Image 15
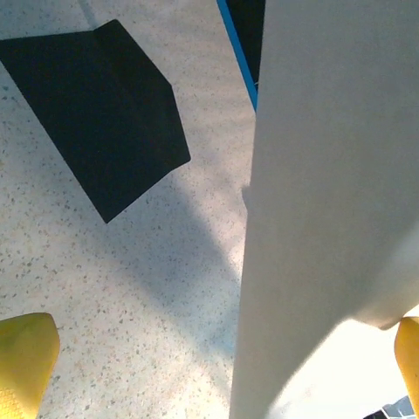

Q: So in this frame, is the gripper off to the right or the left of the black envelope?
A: Right.
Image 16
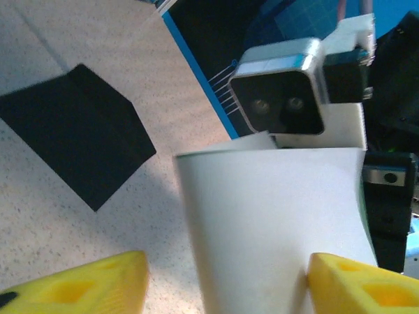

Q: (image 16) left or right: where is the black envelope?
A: Left.
